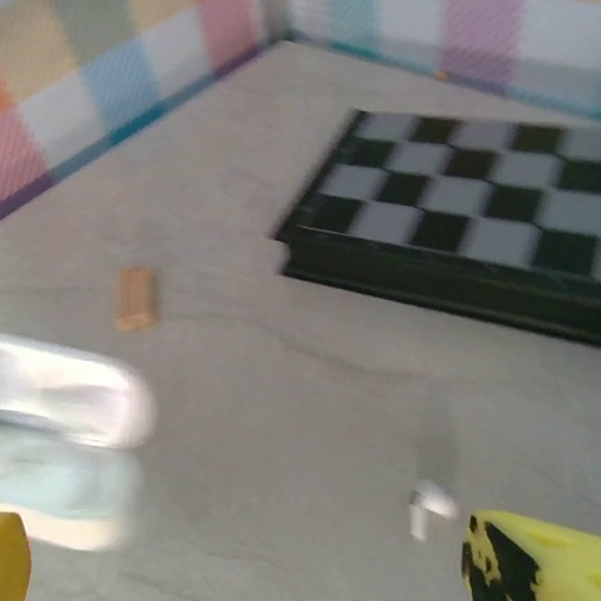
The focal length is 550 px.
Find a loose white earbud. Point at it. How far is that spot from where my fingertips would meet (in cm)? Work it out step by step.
Where the fingertips would meet: pixel (245, 540), depth: about 9.3 cm
Loose white earbud: pixel (430, 507), depth: about 30.0 cm
Ahead = object depth - fingertip depth = 30.0 - 9.3 = 20.7 cm
Right of the fingertips: about 10.6 cm
Down from the fingertips: about 6.0 cm
Straight-line distance = sqrt(ahead^2 + right^2 + down^2) = sqrt(20.7^2 + 10.6^2 + 6.0^2) = 24.0 cm
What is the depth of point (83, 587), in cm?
32.5
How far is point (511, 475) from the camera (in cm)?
31.0
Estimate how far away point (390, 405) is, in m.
0.355
